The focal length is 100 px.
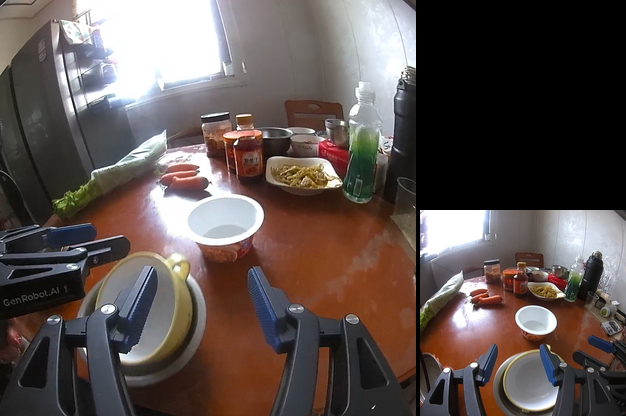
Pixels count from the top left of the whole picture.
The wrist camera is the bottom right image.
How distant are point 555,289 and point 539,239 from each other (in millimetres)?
1196

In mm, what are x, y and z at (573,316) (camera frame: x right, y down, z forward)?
(205, 12, 354)

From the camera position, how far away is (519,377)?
141 millimetres

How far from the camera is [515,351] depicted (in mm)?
229

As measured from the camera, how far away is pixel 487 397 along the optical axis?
5.21 inches

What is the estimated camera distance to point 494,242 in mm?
1038

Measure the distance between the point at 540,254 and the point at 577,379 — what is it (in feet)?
4.819

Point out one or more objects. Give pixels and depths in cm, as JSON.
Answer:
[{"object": "shallow metal dish", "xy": [498, 389], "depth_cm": 12.1}, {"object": "empty white instant-noodle cup", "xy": [536, 321], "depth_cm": 30.5}, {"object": "yellow-rimmed bowl", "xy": [528, 381], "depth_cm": 14.3}, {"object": "black flask", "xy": [591, 276], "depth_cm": 37.5}, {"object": "round reddish-brown tabletop", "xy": [460, 337], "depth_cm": 24.3}]

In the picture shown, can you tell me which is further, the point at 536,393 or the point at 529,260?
the point at 529,260

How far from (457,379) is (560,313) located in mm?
372

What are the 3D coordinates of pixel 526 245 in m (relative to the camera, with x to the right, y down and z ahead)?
(0.057, -1.053, 1.253)

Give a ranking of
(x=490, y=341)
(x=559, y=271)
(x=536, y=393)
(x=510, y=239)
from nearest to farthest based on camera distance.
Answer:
(x=536, y=393) < (x=490, y=341) < (x=559, y=271) < (x=510, y=239)

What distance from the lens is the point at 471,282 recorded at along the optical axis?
567mm

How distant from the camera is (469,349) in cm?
21.7

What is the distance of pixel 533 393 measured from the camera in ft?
0.433

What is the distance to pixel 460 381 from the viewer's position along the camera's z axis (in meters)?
0.055

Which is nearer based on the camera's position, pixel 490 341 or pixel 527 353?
pixel 527 353

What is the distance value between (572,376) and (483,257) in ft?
4.734
